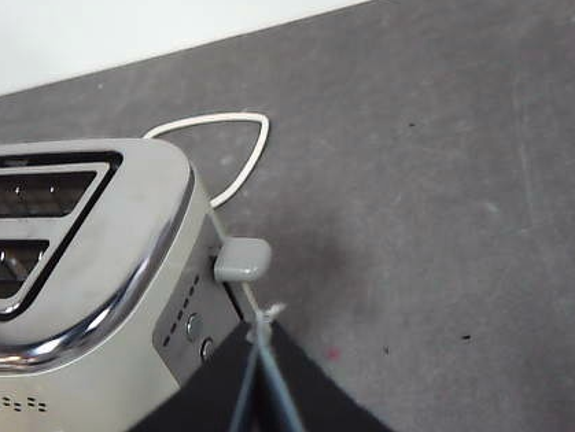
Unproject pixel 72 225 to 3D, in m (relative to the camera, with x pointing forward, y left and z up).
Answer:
(0.303, 0.107, -0.005)

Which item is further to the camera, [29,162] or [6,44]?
[6,44]

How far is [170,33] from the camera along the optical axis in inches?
31.97

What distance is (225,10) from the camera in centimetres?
79.0

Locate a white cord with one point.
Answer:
[218, 118]

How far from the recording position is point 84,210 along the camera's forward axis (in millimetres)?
311

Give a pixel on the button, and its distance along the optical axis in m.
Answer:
[194, 327], 0.312 m

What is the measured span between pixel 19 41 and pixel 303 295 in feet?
1.916

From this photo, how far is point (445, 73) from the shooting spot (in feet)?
2.059

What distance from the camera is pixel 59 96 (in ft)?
2.677

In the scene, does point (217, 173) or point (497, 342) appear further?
point (217, 173)

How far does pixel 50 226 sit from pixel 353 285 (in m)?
0.235

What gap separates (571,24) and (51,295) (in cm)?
57.9

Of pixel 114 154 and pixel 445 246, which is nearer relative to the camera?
pixel 114 154

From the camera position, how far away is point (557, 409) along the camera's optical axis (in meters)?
0.364

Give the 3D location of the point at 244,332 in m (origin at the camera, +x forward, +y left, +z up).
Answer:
(0.120, 0.008, -0.023)

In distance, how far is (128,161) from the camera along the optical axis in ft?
1.087

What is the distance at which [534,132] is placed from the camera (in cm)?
53.2
